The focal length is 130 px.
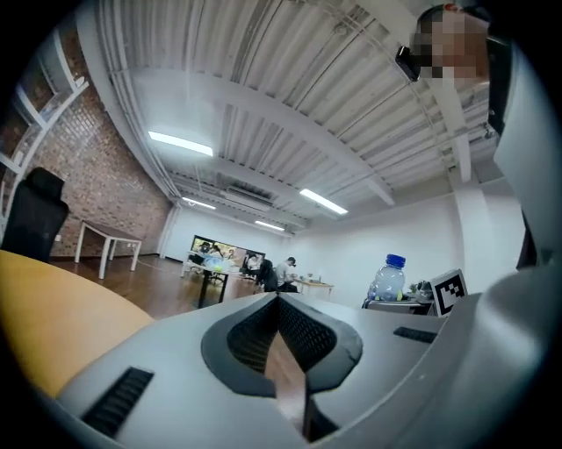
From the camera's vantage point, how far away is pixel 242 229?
5.337m

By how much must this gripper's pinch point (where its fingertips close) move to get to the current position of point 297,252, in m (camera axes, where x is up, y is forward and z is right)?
(-1.034, 5.171, 0.680)

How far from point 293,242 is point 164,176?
5123 millimetres

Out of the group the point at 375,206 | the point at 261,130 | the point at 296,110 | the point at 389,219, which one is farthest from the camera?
the point at 375,206

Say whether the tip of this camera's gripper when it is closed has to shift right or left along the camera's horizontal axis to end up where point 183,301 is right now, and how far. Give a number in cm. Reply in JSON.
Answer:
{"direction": "left", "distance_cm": 165.0}

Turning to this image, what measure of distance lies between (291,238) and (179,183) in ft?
14.988

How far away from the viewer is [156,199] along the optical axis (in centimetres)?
337.6

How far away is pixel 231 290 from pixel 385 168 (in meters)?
4.492

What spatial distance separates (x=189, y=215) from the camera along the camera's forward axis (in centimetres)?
458.6

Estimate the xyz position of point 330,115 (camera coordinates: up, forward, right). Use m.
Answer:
(1.424, 1.378, 0.652)

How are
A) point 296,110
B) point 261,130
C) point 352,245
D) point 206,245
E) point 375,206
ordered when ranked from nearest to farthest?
point 296,110
point 261,130
point 375,206
point 352,245
point 206,245

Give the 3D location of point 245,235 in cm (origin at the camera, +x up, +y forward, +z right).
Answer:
(-42.3, 536.7, -142.0)

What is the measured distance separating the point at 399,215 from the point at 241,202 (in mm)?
4035

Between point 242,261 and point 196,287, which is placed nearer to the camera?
point 196,287

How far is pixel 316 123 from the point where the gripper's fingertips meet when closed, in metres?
2.106

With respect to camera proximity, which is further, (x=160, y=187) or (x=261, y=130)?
(x=160, y=187)

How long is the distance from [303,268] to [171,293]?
156.00 inches

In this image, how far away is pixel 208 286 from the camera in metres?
2.990

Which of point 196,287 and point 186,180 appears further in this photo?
point 186,180

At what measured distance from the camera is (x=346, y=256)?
326.6 cm

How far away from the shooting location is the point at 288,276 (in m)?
2.727

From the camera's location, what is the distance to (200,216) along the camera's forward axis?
15.536 ft

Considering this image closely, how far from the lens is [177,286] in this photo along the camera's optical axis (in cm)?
231.9

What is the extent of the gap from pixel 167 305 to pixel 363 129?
3.802 metres

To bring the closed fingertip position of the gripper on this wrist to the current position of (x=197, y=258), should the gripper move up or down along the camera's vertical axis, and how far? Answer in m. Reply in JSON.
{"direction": "down", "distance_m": 0.473}

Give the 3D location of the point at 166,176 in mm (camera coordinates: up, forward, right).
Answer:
(1361, 2953, -3175)

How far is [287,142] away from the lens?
6.513 ft
